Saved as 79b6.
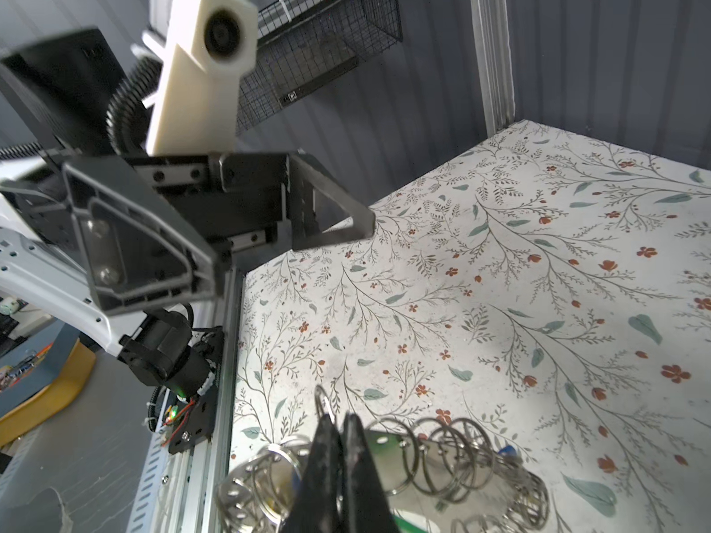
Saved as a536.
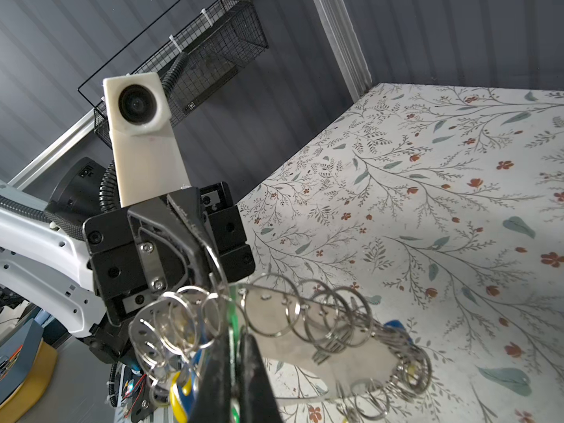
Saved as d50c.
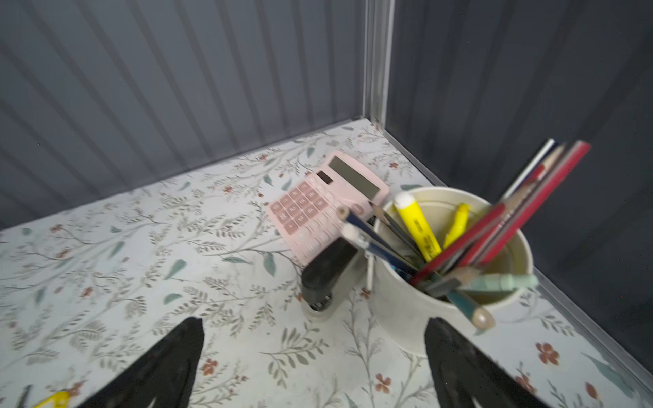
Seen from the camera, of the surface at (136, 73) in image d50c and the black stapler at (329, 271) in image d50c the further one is the surface at (136, 73) in image d50c.
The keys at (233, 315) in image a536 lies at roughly 94mm from the camera.
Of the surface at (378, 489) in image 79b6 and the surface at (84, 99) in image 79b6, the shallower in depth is the surface at (378, 489) in image 79b6.
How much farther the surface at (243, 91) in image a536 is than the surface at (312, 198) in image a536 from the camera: 105mm.
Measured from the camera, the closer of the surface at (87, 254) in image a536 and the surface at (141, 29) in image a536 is the surface at (87, 254) in image a536.
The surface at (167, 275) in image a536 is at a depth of 149mm.
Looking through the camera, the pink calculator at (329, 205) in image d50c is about 318mm away.
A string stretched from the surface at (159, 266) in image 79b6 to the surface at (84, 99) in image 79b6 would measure 123mm.
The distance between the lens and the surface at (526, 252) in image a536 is 335mm.
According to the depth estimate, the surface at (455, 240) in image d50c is 143mm from the camera.
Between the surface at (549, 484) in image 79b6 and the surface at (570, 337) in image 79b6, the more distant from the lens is the surface at (570, 337) in image 79b6.
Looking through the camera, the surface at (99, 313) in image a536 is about 382mm away.
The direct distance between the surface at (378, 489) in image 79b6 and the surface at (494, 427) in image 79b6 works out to 284mm.
